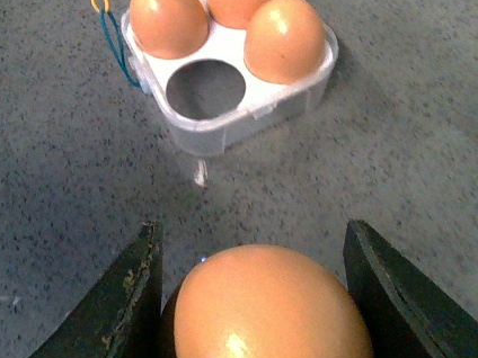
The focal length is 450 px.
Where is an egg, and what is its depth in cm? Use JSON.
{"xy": [260, 324], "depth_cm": 7.5}
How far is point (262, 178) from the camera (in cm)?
23.9
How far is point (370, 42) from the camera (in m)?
0.28
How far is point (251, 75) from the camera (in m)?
0.24
